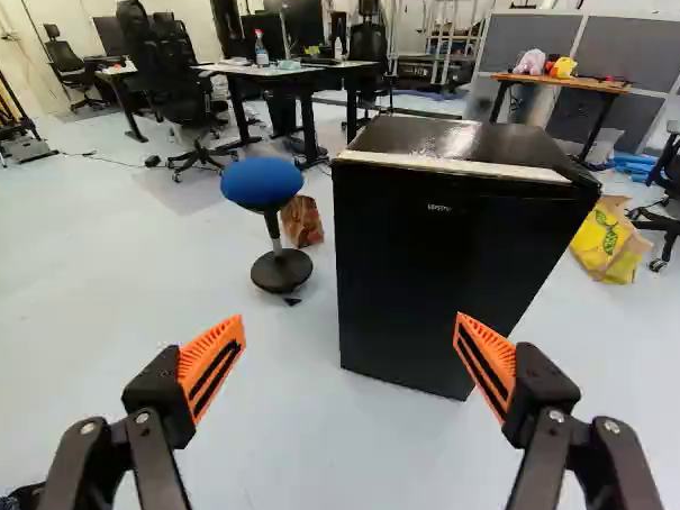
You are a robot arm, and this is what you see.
Q1. Let me know the depth of the brown paper bag near x=302, y=220. In m, please. Digits only.
A1. 1.48

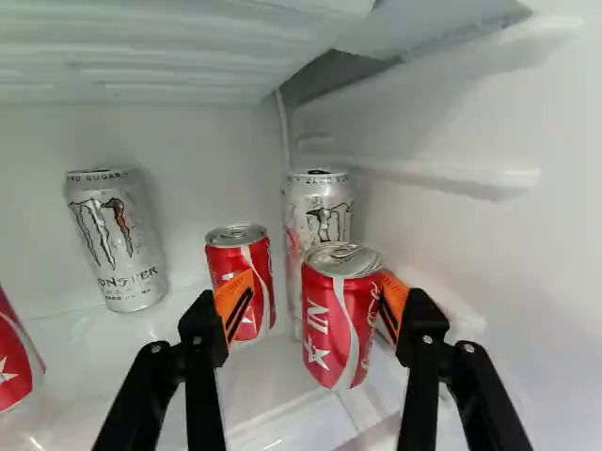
Q2. Let me know the depth of the tall silver can near x=324, y=202. In m, please. Digits only.
A2. 0.18

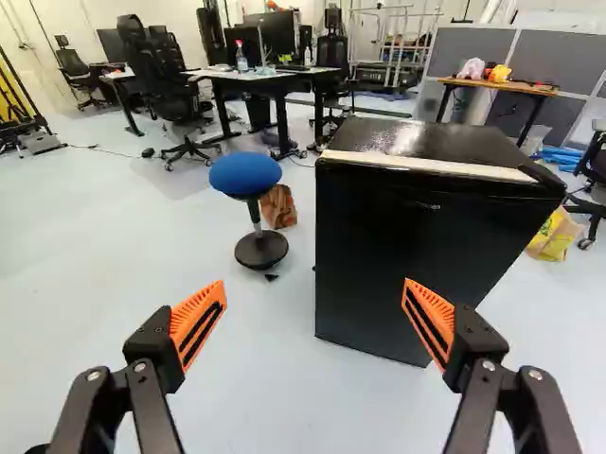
Q3. Let me know the depth of the brown paper bag near x=278, y=205. In m, please. Digits only.
A3. 1.43

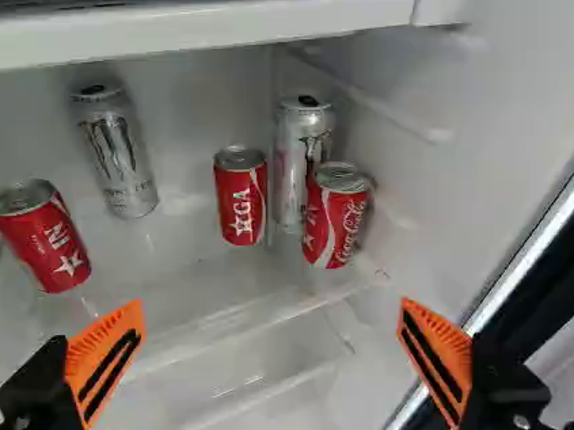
Q4. Let me know the depth of the tall silver can near x=117, y=155. In m, please. Digits only.
A4. 0.35

